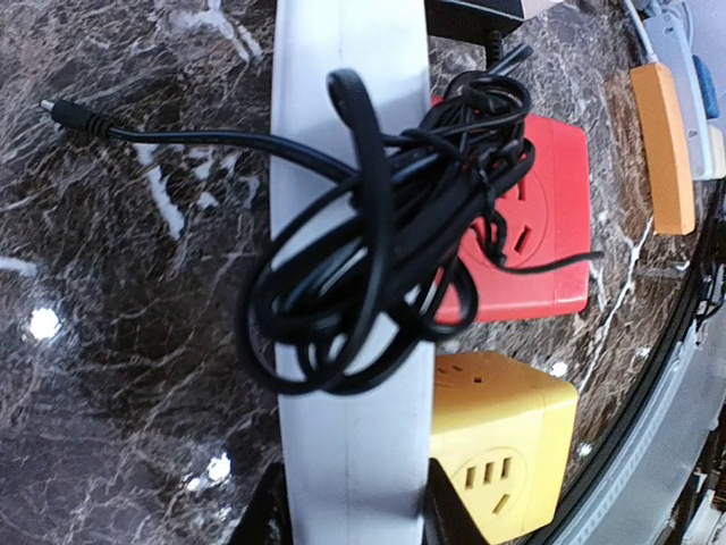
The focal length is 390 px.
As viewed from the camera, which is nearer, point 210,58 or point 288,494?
point 288,494

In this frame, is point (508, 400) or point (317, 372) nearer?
point (317, 372)

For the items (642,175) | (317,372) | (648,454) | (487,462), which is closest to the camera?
(317,372)

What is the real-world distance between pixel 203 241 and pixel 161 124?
0.045m

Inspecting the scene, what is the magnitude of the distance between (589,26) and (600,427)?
0.329 meters

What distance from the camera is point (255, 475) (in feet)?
0.461

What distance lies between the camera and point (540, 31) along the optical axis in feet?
0.663

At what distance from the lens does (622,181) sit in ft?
0.820

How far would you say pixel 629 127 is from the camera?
0.257m

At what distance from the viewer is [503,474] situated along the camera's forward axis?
0.331 ft

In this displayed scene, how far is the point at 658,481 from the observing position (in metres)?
0.375

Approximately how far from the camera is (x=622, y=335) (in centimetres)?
26.1

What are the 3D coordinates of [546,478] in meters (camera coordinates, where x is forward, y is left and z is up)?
(0.104, -0.063, -0.066)

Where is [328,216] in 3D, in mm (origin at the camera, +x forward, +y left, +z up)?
(65, 4, 10)

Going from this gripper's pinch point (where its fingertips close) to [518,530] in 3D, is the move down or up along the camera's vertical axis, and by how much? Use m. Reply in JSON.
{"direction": "down", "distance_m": 0.032}

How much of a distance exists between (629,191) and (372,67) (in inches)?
11.48

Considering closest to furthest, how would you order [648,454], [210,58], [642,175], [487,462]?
[487,462]
[210,58]
[642,175]
[648,454]

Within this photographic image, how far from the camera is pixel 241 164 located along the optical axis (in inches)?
5.19

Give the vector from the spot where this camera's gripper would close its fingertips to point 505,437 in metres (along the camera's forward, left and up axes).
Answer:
(0.006, -0.041, 0.008)

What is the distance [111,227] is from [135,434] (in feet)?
0.245

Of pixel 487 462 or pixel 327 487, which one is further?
pixel 487 462

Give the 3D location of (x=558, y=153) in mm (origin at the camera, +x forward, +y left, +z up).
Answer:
(99, -60, 35)

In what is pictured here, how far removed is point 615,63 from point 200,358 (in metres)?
0.373

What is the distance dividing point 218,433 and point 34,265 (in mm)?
91

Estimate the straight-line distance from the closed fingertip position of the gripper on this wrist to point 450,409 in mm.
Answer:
31

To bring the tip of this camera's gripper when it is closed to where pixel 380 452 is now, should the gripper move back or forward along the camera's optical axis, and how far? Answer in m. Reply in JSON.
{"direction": "back", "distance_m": 0.019}

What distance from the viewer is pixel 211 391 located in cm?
13.2
